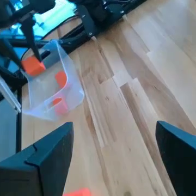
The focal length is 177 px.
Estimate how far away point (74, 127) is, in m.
0.424
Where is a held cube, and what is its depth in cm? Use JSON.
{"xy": [35, 66], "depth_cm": 34.3}
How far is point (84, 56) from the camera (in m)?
0.526
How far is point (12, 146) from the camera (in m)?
0.505
